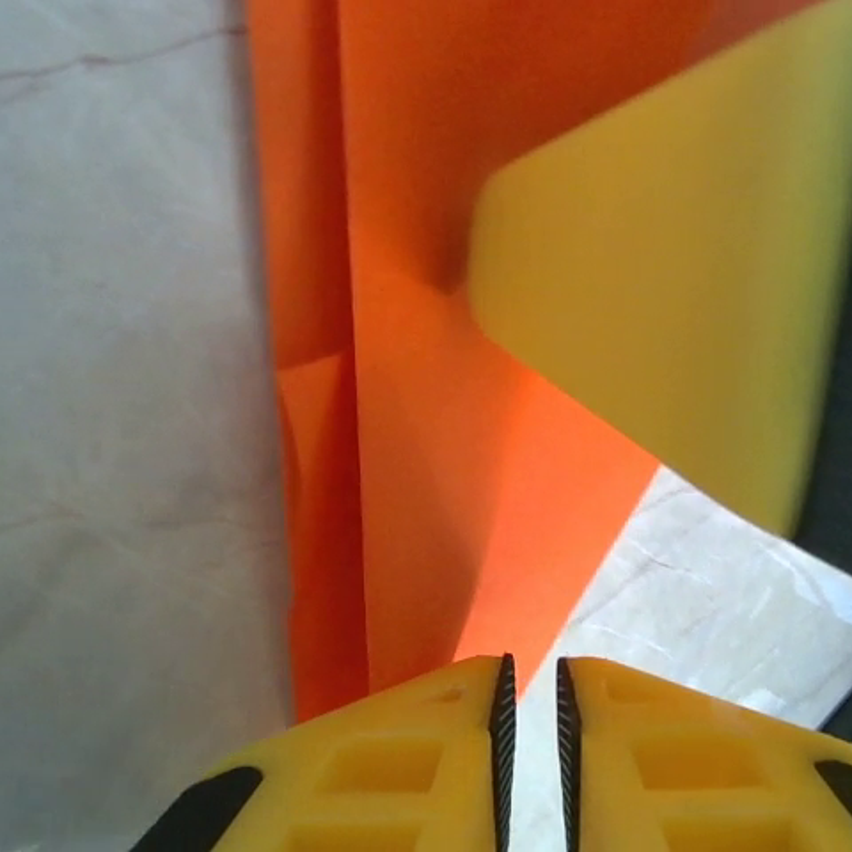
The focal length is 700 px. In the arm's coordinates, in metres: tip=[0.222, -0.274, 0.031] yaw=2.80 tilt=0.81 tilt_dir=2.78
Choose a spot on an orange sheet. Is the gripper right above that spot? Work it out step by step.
Orange sheet: pixel (458, 496)
Spot straight below the gripper: (465, 640)
Error right in the image ≈ 0.001 m
Error up in the image ≈ 0.025 m
Image right, in the arm's axes = (cos(yaw), sin(yaw)) = (cos(2.80), sin(2.80)) = (-0.942, 0.335)
Image up, in the arm's axes = (-sin(yaw), cos(yaw)) = (-0.335, -0.942)
Move = error right × image right + error up × image up = 0.001 × (-0.942, 0.335) + 0.025 × (-0.335, -0.942) = (-0.009, -0.023) m
Goal = tip + move = (0.222, -0.274) + (-0.009, -0.023) = (0.213, -0.297) m
Length of the move = √((-0.009)² + (-0.023)²) = 0.025 m
Lined up (within 0.02 m)? 0.025 ≥ 0.02, so no
